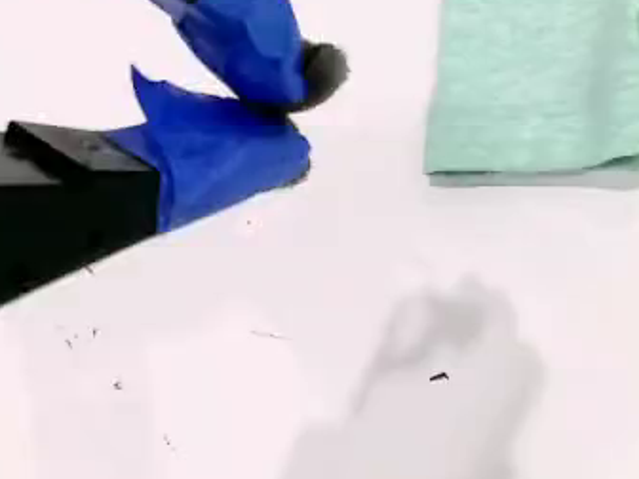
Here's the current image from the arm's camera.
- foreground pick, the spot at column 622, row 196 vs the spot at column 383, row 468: The spot at column 622, row 196.
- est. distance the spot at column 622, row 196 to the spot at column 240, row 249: 10.5 centimetres.
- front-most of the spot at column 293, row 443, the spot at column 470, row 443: The spot at column 470, row 443.
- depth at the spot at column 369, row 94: 19.2 centimetres.
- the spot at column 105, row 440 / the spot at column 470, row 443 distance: 12.5 centimetres.
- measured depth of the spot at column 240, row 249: 21.3 centimetres.
